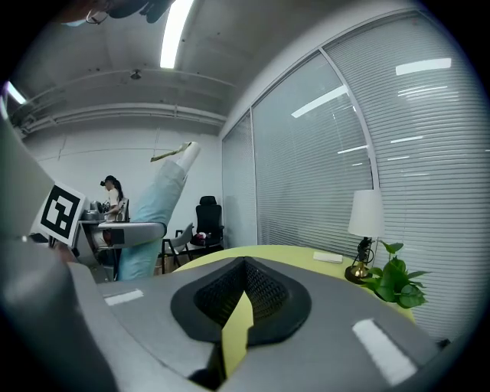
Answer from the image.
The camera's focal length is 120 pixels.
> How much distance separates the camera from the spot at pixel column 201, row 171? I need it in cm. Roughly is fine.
227
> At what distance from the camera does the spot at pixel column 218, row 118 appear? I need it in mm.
2062
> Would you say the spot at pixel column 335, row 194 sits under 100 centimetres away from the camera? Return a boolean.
True
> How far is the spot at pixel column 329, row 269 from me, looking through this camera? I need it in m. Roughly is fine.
0.44
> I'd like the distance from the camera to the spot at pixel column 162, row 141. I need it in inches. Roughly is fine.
75
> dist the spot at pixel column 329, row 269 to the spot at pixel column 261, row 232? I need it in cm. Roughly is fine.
86
